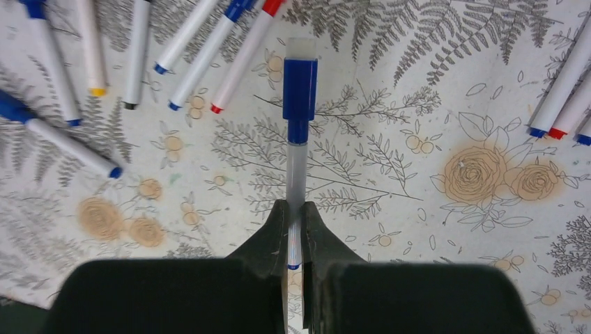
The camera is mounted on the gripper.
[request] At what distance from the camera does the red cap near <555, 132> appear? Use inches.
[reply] 7.3 inches
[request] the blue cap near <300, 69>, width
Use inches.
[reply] 0.5 inches
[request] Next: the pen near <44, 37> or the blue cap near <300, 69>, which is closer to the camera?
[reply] The blue cap
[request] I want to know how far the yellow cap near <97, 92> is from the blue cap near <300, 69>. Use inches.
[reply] 6.6 inches
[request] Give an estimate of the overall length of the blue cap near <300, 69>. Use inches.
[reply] 1.3 inches
